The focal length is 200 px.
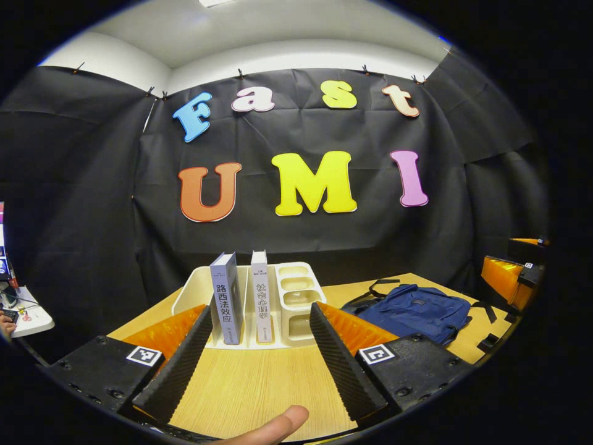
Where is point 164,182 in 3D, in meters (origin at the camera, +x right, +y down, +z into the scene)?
(-0.599, -0.221, 0.736)

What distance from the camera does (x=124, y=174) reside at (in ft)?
2.055

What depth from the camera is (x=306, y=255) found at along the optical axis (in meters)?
0.780

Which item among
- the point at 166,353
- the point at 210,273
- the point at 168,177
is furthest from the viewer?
the point at 168,177

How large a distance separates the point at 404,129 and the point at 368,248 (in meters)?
0.680

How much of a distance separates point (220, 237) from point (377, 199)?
0.683m

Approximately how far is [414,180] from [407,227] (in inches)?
9.41

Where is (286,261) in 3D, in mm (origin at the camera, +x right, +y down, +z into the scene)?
(-36, 180, 776)

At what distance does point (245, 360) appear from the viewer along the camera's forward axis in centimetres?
31.6

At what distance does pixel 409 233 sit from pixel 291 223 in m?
0.545

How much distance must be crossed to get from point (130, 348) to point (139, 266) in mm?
943

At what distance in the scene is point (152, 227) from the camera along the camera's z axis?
28.40 inches

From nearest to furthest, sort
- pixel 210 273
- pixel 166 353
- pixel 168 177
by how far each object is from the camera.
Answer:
pixel 166 353
pixel 210 273
pixel 168 177

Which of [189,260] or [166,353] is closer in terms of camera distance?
[166,353]

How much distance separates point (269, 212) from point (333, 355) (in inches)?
28.54

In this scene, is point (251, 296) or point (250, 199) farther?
point (250, 199)

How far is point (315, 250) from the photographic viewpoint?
782 millimetres

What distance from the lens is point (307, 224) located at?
0.787 meters

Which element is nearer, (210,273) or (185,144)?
(210,273)

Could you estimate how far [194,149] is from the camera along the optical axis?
0.776m

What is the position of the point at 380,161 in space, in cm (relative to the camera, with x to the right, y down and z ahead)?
(38.2, -30.0, 77.5)

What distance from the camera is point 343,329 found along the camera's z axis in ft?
0.350

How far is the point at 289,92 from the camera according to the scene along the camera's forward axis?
797mm
